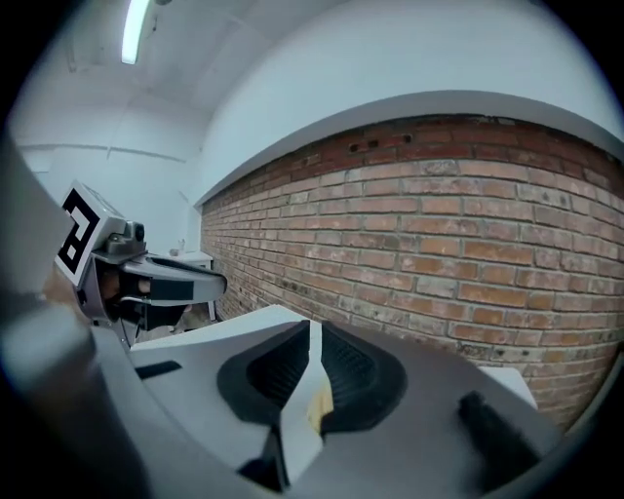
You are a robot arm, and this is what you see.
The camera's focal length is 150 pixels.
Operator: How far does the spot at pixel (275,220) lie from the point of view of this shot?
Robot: about 0.76 m
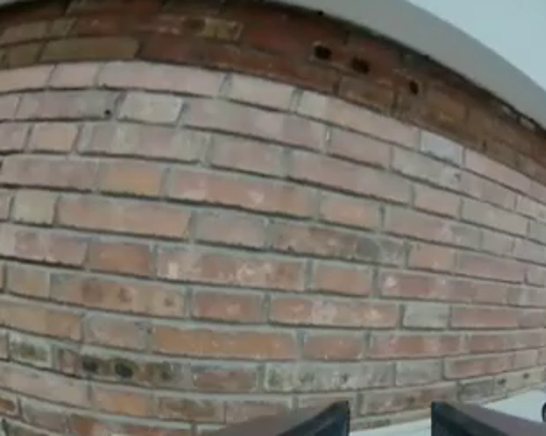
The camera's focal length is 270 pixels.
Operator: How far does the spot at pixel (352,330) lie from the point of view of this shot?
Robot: about 0.43 m
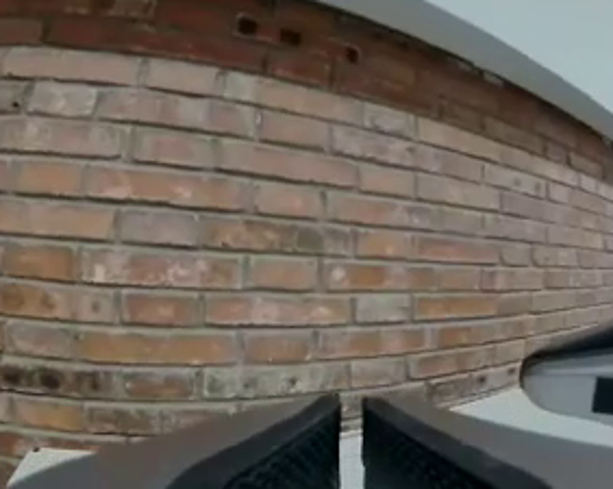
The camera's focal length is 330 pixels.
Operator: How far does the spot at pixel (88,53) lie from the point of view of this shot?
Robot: about 0.43 m
